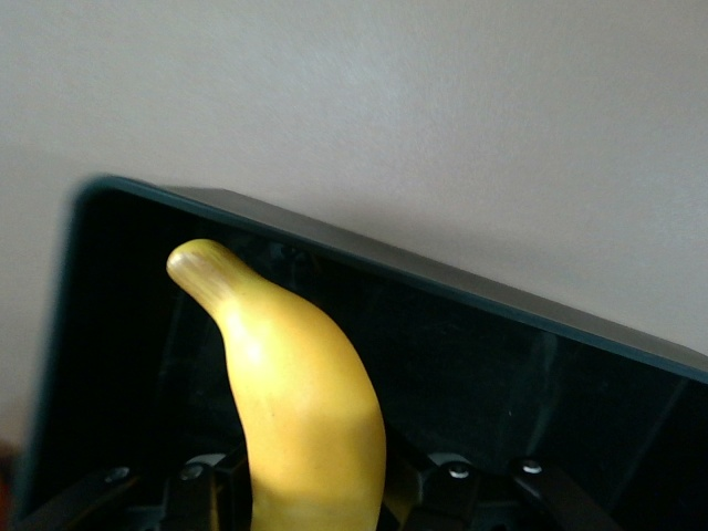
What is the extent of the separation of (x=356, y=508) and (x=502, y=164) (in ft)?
0.60

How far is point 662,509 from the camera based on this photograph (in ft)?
0.85

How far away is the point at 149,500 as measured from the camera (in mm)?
103

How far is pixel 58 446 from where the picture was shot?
0.16 meters

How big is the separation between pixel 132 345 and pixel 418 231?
154 millimetres

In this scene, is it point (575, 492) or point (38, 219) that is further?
point (38, 219)

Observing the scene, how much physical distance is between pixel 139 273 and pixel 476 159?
172mm

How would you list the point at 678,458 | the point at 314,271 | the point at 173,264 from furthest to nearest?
the point at 678,458 → the point at 314,271 → the point at 173,264

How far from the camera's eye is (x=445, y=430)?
0.872ft

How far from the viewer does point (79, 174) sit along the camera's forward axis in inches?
8.74

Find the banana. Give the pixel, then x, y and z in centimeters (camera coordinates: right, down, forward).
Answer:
[299,398], at (-1.5, 3.3, 10.9)

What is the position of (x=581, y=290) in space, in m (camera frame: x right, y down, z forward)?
(0.129, 0.012, 0.245)

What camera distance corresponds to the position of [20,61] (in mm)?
208

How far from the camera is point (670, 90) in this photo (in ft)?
0.72

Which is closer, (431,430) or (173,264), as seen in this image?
(173,264)

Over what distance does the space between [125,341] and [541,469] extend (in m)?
0.17

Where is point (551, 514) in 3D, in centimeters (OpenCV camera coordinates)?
(4.2, 5.3, 9.1)

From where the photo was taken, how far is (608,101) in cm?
21.9
